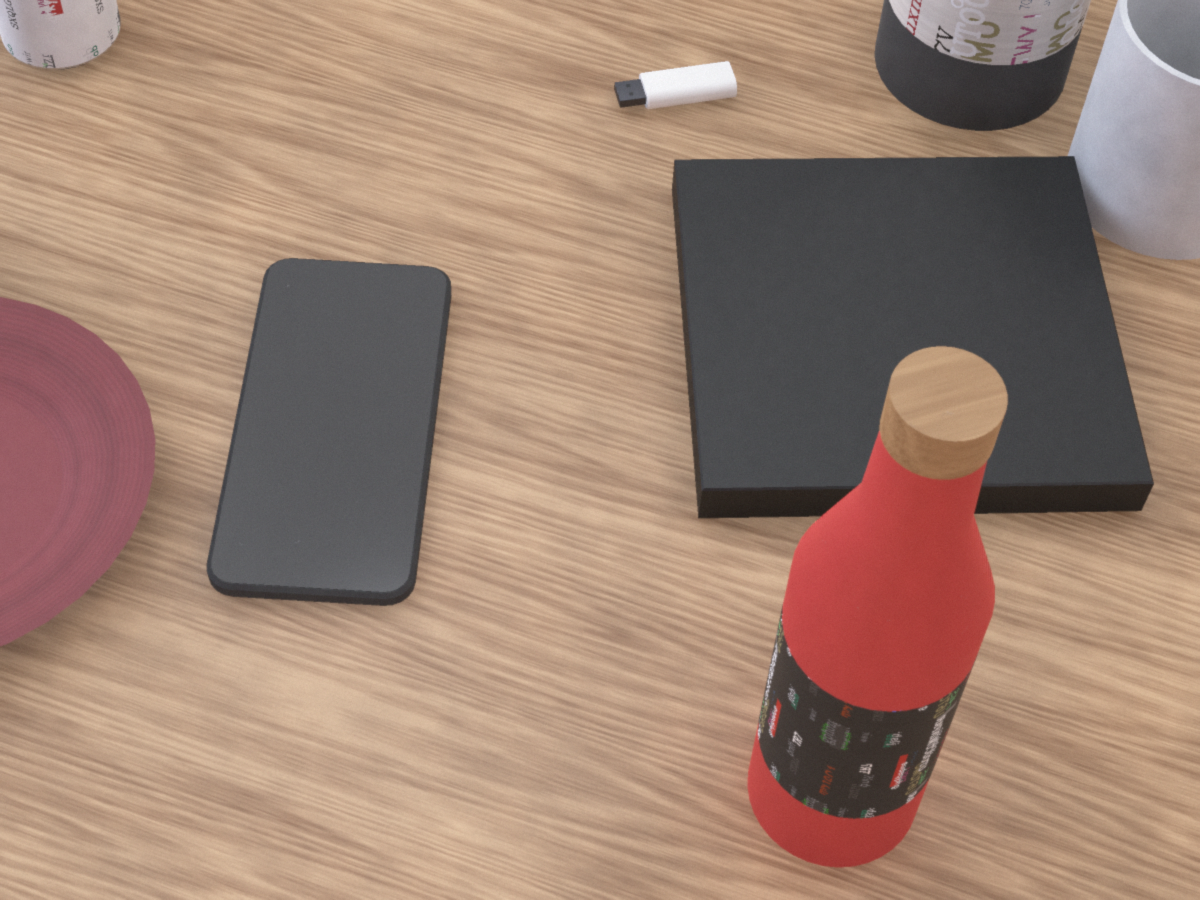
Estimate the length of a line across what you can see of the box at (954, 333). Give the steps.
Real span: about 17.3 cm
Edge pixels: (684, 339), (1116, 331)
Span in the image = sqrt((1116 - 684)^2 + (339 - 331)^2) = 432 px
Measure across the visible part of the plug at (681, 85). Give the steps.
Real span: about 5.3 cm
Edge pixels: (616, 95), (734, 78)
Span in the image = sqrt((734 - 616)^2 + (95 - 78)^2) = 119 px
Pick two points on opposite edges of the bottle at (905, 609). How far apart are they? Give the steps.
Real span: about 5.8 cm
Edge pixels: (787, 584), (986, 627)
Span in the image = sqrt((986 - 787)^2 + (627 - 584)^2) = 204 px
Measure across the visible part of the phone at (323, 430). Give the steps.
Real span: about 7.8 cm
Edge pixels: (235, 419), (432, 444)
Span in the image = sqrt((432 - 235)^2 + (444 - 419)^2) = 199 px
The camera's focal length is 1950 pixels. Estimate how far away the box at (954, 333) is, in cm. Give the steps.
Distance = focal length * real span / span in the image = 1950 * 17.3 / 432 = 78.1 cm
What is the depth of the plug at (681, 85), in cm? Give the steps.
Distance = focal length * real span / span in the image = 1950 * 5.3 / 119 = 86.8 cm
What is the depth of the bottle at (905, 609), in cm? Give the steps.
Distance = focal length * real span / span in the image = 1950 * 5.8 / 204 = 55.4 cm
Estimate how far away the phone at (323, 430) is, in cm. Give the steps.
Distance = focal length * real span / span in the image = 1950 * 7.8 / 199 = 76.4 cm
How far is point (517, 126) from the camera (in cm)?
86.2
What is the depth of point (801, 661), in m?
0.577
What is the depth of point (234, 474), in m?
0.742
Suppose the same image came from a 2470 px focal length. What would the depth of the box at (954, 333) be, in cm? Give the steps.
Distance = focal length * real span / span in the image = 2470 * 17.3 / 432 = 98.9 cm
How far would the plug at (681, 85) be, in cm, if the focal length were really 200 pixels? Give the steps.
Distance = focal length * real span / span in the image = 200 * 5.3 / 119 = 8.9 cm
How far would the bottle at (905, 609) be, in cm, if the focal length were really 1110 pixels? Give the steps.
Distance = focal length * real span / span in the image = 1110 * 5.8 / 204 = 31.6 cm
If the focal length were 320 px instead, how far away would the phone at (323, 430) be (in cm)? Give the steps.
Distance = focal length * real span / span in the image = 320 * 7.8 / 199 = 12.5 cm
